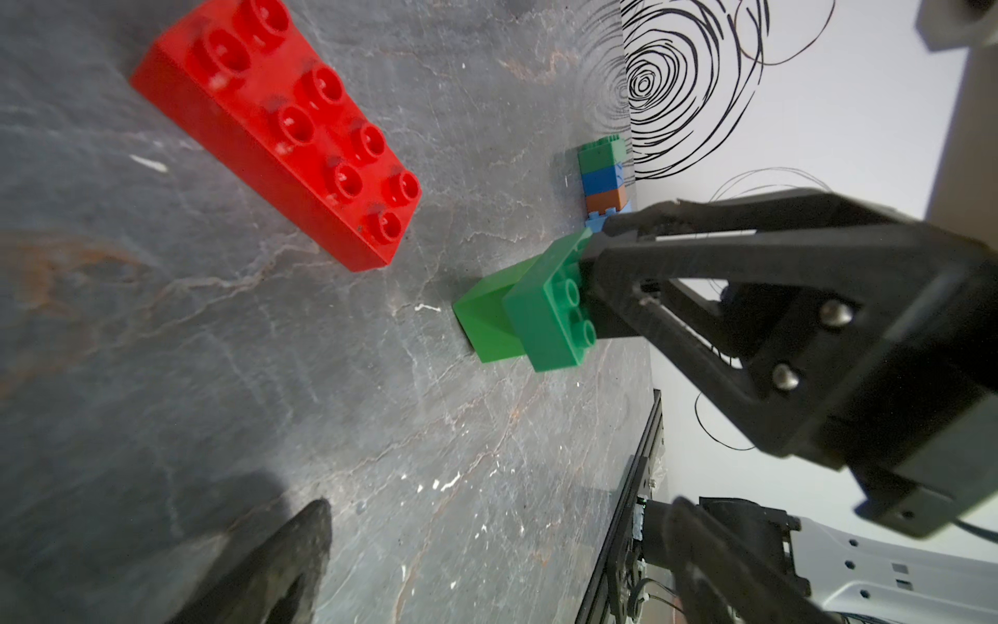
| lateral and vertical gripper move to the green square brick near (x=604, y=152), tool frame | right: 4.0 inches, up: 2.7 inches |
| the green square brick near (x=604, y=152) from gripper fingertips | 12.4 inches |
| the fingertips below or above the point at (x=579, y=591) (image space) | above |
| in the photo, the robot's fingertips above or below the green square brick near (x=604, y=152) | below |
